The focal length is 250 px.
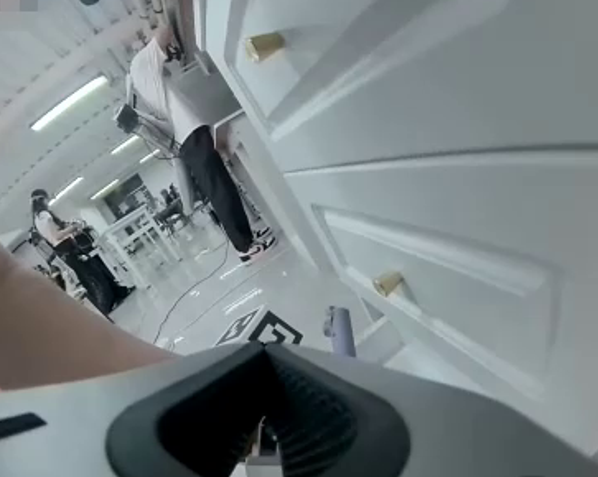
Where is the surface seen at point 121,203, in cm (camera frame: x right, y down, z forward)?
(-397.8, -78.1, 470.5)

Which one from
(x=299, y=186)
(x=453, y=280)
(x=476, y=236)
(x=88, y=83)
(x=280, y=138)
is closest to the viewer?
(x=476, y=236)

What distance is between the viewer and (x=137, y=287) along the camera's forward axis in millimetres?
2687

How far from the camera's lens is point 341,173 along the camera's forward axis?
0.695ft

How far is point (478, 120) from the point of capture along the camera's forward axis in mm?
85

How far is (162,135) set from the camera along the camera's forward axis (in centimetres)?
127.2

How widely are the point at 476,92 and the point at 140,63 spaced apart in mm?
1670

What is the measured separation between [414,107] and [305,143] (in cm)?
14.0

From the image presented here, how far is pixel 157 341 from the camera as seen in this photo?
125.4cm

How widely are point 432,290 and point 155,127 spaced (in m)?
1.57

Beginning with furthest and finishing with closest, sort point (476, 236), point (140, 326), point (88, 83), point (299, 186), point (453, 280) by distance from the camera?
point (88, 83) → point (140, 326) → point (299, 186) → point (453, 280) → point (476, 236)

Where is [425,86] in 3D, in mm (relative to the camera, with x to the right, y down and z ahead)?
(59, -67, 96)

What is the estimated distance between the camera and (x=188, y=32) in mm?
2203

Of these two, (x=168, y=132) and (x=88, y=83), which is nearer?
(x=168, y=132)

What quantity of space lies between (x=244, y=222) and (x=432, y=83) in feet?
4.86

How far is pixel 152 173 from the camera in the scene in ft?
16.03

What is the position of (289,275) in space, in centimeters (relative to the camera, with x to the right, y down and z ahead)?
(-4.7, 18.5, 123.3)

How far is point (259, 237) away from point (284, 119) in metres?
1.51

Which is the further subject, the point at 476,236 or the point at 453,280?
the point at 453,280

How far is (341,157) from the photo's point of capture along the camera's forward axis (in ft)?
0.64

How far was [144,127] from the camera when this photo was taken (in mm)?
1200

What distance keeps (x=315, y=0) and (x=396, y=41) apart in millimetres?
60

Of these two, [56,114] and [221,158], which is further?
[56,114]
